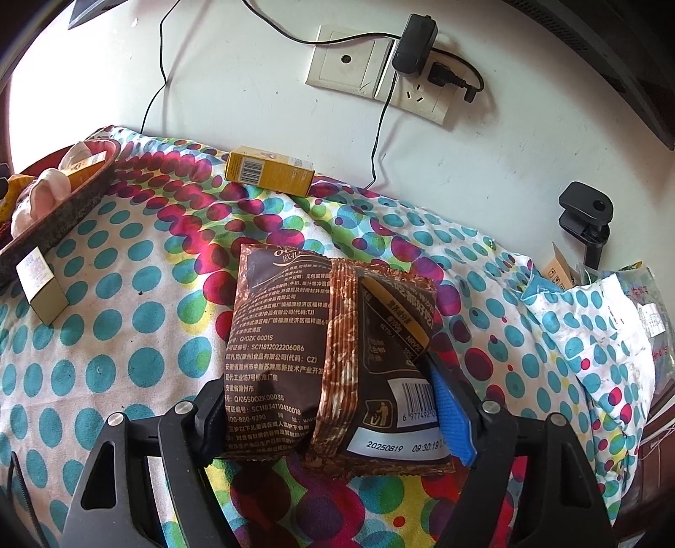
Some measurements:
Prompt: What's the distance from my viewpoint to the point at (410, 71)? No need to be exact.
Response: About 5 in

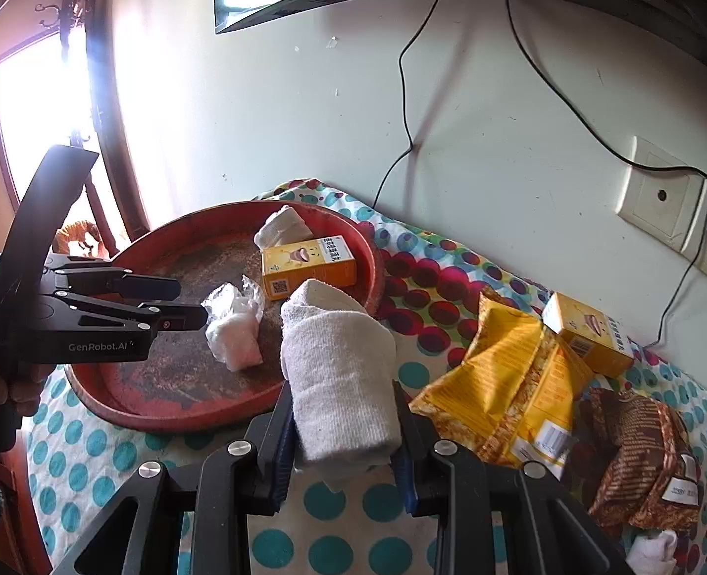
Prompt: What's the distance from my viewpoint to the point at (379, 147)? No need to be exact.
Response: About 15 in

